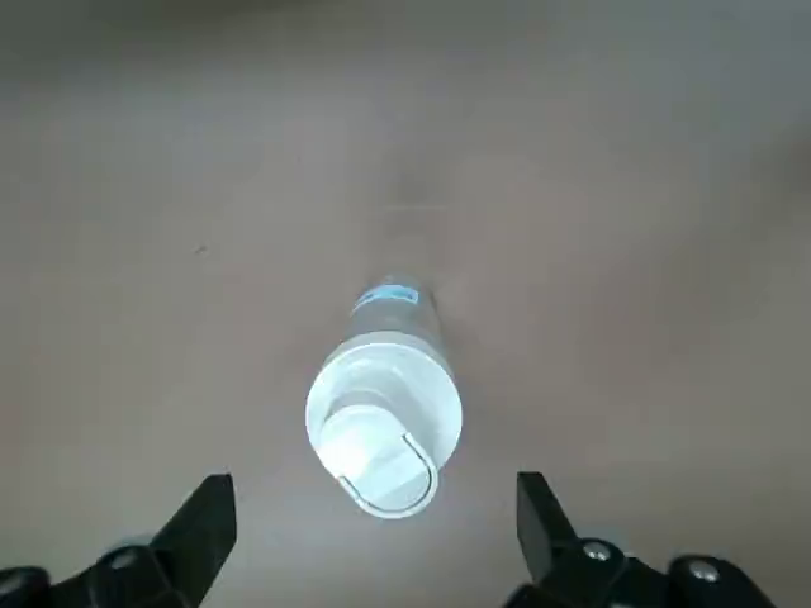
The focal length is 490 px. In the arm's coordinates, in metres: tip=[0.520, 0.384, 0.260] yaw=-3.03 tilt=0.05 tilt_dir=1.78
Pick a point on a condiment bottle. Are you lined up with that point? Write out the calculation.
Condiment bottle: pixel (384, 418)
Where the gripper would land: (380, 477)
Offset right in the picture ≈ 0.001 m
Offset up in the picture ≈ 0.020 m
Picture right, in the arm's axes = (cos(yaw), sin(yaw)) = (cos(-3.03), sin(-3.03)) = (-0.994, -0.111)
Picture up, in the arm's axes = (-sin(yaw), cos(yaw)) = (0.111, -0.994)
Move = offset right * picture right + offset up * picture up = 0.001 * (-0.994, -0.111) + 0.020 * (0.111, -0.994) = (0.001, -0.020) m
Target = tip + move = (0.520, 0.384) + (0.001, -0.020) = (0.521, 0.364) m
Distance to move = sqrt(0.001^2 + (-0.020)^2) = 0.02002 m
Lined up (within 0.02 m)? 0.02002 >= 0.02, so no
